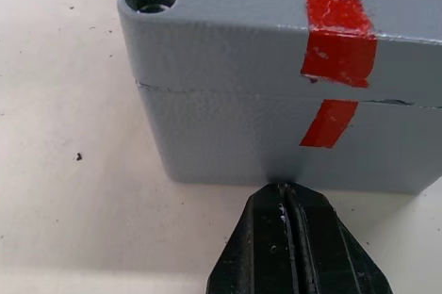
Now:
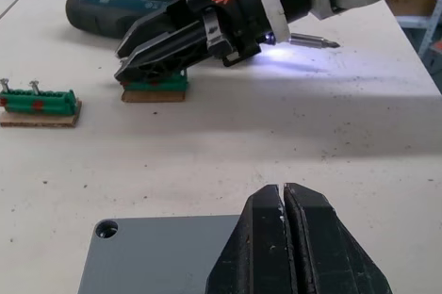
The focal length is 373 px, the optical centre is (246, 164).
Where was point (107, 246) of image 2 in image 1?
moved
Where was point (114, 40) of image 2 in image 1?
out of view
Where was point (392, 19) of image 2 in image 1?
out of view
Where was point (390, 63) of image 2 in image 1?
out of view
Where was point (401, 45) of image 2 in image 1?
out of view
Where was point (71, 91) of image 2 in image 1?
out of view
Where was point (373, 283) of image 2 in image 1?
on the gripper
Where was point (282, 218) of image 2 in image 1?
on the gripper
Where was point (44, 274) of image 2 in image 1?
out of view
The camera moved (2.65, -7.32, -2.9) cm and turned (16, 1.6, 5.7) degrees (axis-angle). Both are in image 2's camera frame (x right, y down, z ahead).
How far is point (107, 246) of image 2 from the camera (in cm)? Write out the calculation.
In image 1: it moved, so can't triangulate
Depth ≈ 12.2 cm
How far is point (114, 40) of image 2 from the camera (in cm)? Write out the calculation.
In image 1: out of view, so can't triangulate
Depth ≈ 31.8 cm
